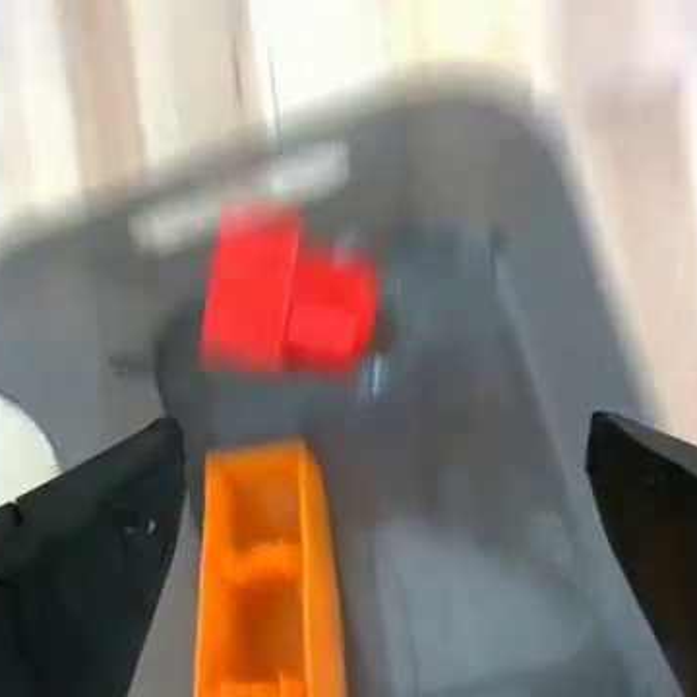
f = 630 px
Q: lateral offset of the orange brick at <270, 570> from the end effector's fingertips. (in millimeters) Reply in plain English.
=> The left/right displacement of the orange brick at <270, 570> relative to the tool tip is 31 millimeters left.
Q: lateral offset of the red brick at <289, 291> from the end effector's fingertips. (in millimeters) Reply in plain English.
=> The left/right displacement of the red brick at <289, 291> relative to the tool tip is 22 millimeters left.
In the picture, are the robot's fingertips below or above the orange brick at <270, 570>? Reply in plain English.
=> The robot's fingertips appear above the orange brick at <270, 570> in the picture.
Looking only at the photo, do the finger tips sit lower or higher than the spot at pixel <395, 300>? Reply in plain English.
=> The finger tips are lower in the photo.
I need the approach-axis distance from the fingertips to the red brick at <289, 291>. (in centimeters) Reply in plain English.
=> In the gripper's forward direction, the gap from the tips to the red brick at <289, 291> measures 4.2 centimeters.
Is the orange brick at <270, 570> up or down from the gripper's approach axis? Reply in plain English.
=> For pointing at the orange brick at <270, 570>, the required vertical shift in the gripper's frame is down.
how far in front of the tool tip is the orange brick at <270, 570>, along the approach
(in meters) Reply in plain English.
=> In the pointing direction, the distance still to close between the jaws and the orange brick at <270, 570> is 0.047 meters.
